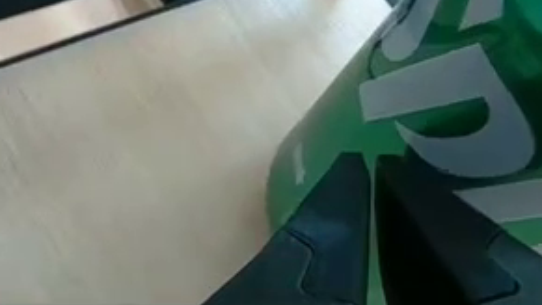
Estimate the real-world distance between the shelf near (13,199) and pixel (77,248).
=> 1.9 cm
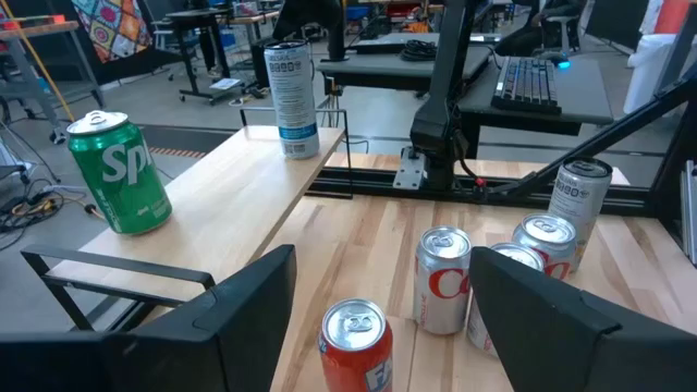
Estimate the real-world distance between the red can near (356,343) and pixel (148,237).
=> 25.9 cm
